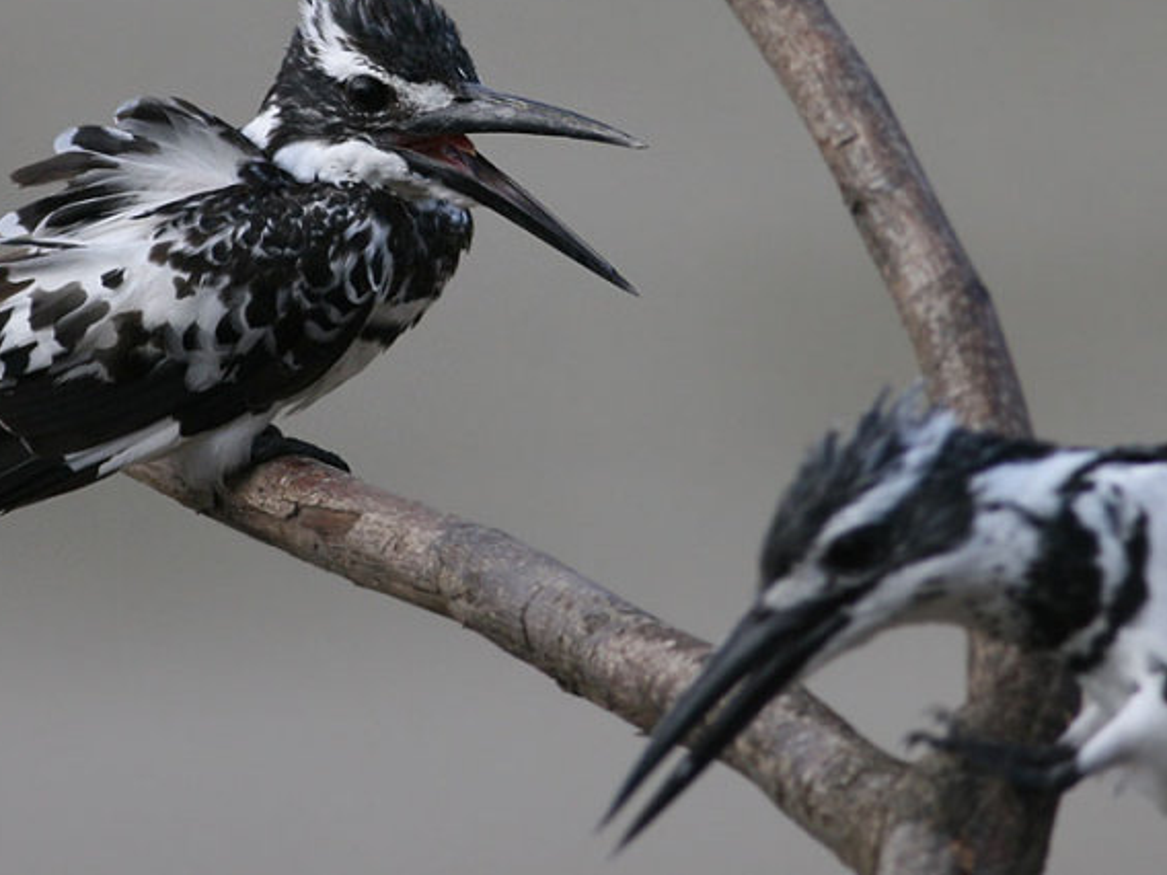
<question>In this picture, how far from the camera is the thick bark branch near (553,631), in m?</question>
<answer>Approximately 0.662 metres</answer>
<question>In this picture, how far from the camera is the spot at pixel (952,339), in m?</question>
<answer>Approximately 0.627 metres</answer>
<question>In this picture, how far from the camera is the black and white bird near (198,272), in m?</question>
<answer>Approximately 0.789 metres</answer>
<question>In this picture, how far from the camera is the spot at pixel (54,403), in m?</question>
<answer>Approximately 0.776 metres</answer>
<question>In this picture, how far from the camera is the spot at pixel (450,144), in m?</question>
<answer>Approximately 0.820 metres</answer>
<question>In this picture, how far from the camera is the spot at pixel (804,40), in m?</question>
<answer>Approximately 0.674 metres</answer>
